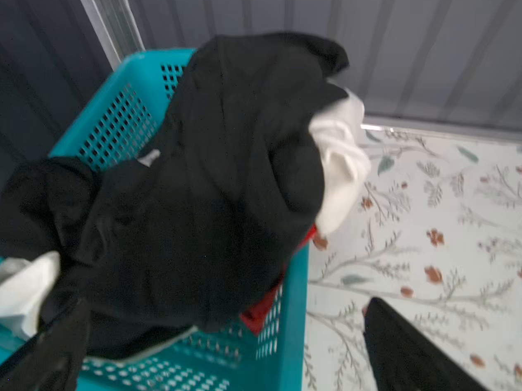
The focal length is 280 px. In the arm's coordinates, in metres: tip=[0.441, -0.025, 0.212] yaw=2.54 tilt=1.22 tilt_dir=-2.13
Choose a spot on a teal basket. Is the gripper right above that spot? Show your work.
Teal basket: at (226, 366)
Going straight down, the gripper lands at: (252, 387)
Gap right in the picture ≈ -0.023 m
Gap up in the picture ≈ 0.014 m
Picture right, in the arm's axes = (cos(yaw), sin(yaw)) = (cos(2.54), sin(2.54)) = (-0.824, 0.566)
Picture up, in the arm's axes = (-sin(yaw), cos(yaw)) = (-0.566, -0.824)
Move = gap right · picture right + gap up · picture up = -0.023 · (-0.824, 0.566) + 0.014 · (-0.566, -0.824) = (0.011, -0.025) m
Target = tip + move = (0.441, -0.025) + (0.011, -0.025) = (0.452, -0.050) m
Length of the move = √(0.011² + (-0.025)²) = 0.027 m
Lined up (within 0.02 m)? 0.027 ≥ 0.02, so no
